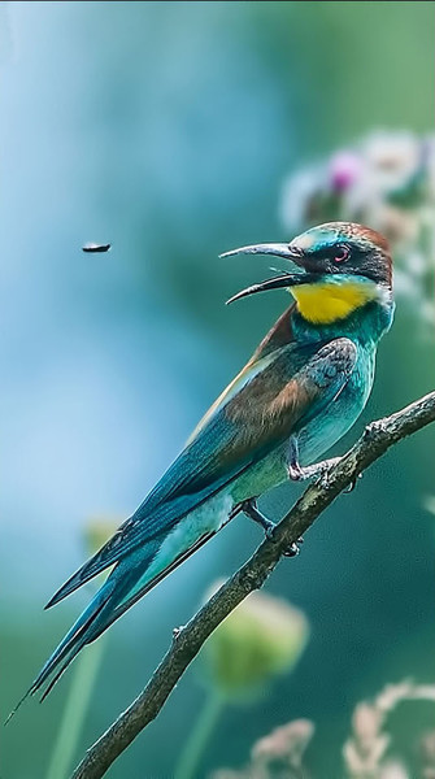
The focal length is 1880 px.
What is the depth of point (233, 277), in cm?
83.4
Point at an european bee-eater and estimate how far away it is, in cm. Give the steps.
Pixel: (255, 421)
Opposite edges: (44, 693), (387, 246)
Size in pixels = √((387 − 44)² + (693 − 246)²) = 563 px
True size ≈ 21.5 cm
Distance from the camera = focal length × true size / size in pixels = 1880 × 21.5 / 563 = 71.8 cm
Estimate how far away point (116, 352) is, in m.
0.822
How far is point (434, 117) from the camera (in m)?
0.843
